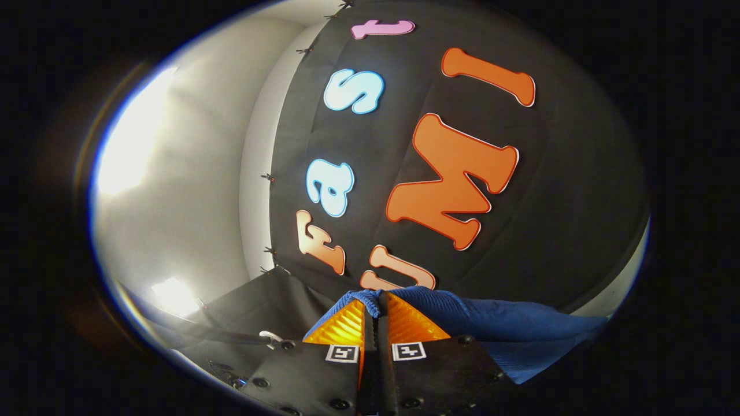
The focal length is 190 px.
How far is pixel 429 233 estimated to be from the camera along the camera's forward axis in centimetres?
58.1

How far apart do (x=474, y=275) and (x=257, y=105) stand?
5.108 feet

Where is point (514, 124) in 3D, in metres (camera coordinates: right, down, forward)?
(0.412, -0.288, 0.357)

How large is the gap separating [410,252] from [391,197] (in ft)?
0.747

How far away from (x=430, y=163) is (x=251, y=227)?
1204 millimetres

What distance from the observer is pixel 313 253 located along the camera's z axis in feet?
2.806

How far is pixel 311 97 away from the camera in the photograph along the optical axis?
0.665 meters

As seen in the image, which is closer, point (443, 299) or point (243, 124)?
point (443, 299)

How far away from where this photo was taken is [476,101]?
0.388 m

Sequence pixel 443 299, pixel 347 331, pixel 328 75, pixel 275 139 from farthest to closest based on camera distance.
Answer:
pixel 275 139 → pixel 328 75 → pixel 443 299 → pixel 347 331

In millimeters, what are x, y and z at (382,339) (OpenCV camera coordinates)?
(6, 75, 76)

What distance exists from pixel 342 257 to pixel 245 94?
1251 mm

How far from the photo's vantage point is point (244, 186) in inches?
41.20

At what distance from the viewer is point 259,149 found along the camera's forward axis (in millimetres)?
910

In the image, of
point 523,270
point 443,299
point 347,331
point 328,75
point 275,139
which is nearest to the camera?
point 347,331

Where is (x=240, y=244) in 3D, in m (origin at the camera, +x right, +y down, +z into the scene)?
(-1.033, 0.284, 1.183)

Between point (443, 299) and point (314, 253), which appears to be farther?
point (314, 253)

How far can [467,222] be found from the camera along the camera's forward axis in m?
0.512

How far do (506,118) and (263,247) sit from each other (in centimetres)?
143.8

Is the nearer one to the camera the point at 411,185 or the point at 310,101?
the point at 411,185

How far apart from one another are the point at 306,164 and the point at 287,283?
812 mm

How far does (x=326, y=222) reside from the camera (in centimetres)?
77.7

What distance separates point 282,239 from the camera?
0.948m
